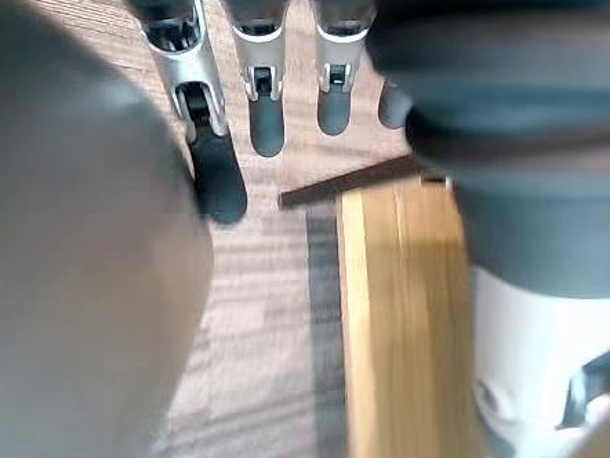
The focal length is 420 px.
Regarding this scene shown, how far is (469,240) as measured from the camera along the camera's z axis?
0.068 m

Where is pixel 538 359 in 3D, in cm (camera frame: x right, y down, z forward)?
(3.7, 2.0, 6.8)

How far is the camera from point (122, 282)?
80mm

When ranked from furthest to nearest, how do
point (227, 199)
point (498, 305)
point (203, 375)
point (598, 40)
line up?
1. point (203, 375)
2. point (227, 199)
3. point (498, 305)
4. point (598, 40)

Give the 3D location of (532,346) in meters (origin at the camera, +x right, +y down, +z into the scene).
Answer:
(0.035, 0.018, 0.068)

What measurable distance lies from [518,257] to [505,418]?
0.033m

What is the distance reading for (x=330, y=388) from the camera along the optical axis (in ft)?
1.795

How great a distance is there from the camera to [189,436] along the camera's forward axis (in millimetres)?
442

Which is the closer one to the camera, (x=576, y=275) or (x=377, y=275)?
(x=576, y=275)

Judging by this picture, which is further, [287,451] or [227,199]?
[287,451]

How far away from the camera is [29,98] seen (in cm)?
6.5

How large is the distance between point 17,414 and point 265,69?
0.112 meters

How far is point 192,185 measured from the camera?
0.417ft

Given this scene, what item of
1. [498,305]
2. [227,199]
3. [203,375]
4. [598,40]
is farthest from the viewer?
[203,375]

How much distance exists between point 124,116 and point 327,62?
0.072 metres

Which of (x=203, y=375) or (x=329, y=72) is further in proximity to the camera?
(x=203, y=375)

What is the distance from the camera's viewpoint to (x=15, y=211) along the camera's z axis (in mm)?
60

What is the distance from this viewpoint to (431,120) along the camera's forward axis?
61 mm

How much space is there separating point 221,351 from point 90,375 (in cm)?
41.5

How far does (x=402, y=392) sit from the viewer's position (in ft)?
1.532

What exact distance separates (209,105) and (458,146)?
0.320 ft

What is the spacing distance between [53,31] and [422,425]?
0.498m

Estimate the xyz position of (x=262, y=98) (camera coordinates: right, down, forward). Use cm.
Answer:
(-1.5, -4.6, 14.4)
